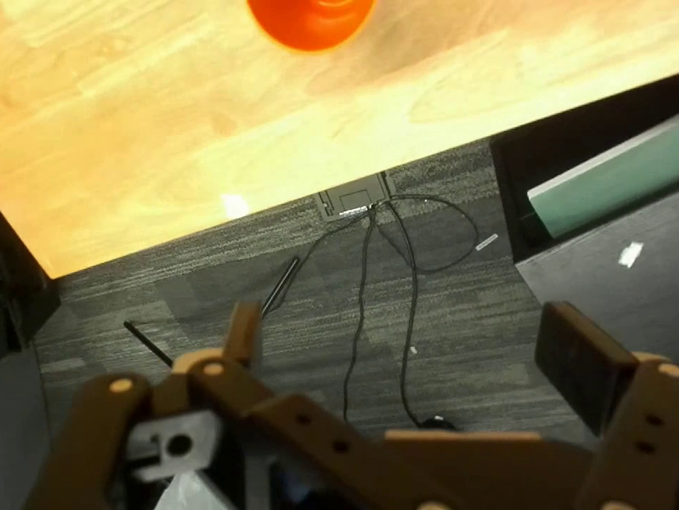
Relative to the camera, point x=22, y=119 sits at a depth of 45.7 cm.
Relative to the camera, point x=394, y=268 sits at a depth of 133.0 cm.
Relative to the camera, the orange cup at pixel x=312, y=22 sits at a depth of 32.5 cm.
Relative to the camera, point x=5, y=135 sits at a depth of 46.9 cm.
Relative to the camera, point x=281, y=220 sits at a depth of 130.5 cm.
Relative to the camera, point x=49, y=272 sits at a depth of 54.9 cm.
